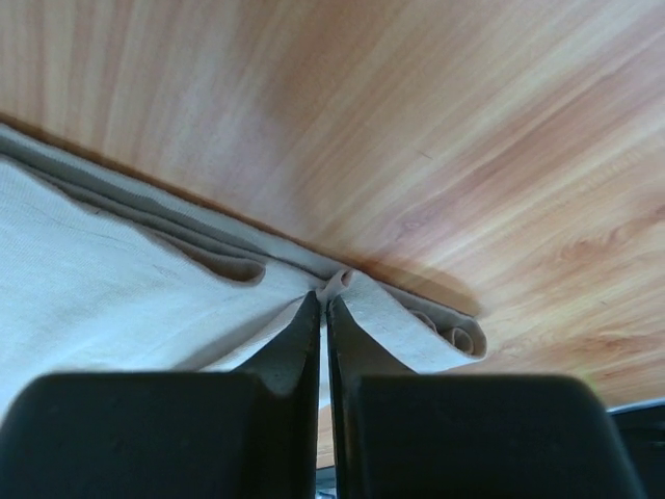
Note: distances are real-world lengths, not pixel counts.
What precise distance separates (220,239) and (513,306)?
0.386ft

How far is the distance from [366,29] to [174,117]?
0.152ft

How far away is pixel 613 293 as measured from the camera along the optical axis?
0.153 meters

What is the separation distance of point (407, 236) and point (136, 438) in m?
0.104

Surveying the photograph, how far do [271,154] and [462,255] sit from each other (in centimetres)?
7.2

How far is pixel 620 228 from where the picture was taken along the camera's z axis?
4.75 inches

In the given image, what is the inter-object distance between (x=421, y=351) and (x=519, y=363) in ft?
0.257

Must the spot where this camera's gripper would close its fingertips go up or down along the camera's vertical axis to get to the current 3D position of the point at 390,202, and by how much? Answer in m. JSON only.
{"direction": "up", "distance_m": 0.033}

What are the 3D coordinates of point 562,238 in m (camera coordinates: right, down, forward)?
(0.074, -0.003, 0.125)

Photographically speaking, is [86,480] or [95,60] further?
[95,60]

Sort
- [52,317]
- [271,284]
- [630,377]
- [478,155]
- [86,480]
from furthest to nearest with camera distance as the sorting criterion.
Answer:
[630,377]
[52,317]
[271,284]
[478,155]
[86,480]

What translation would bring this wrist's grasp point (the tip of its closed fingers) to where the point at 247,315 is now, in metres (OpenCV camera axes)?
(-0.031, 0.007, 0.013)

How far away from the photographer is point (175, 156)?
10.0cm

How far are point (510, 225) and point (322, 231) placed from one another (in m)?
0.057

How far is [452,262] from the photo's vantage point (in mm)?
137

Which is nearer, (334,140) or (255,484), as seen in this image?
(255,484)

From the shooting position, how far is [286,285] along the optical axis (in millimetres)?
139

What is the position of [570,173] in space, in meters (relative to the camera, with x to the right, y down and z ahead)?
(0.063, -0.019, 0.103)

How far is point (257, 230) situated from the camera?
0.397 ft

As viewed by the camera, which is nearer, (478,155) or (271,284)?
(478,155)

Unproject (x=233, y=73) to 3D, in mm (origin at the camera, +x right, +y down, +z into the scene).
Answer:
(-19, -36, 82)

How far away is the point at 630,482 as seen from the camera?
29mm

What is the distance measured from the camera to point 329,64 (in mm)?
80

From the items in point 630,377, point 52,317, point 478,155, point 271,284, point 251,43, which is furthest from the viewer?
point 630,377

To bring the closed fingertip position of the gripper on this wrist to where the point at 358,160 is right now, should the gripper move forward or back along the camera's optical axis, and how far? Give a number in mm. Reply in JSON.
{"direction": "back", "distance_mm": 48}

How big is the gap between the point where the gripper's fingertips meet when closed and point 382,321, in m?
0.024

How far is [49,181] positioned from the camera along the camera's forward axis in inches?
3.87
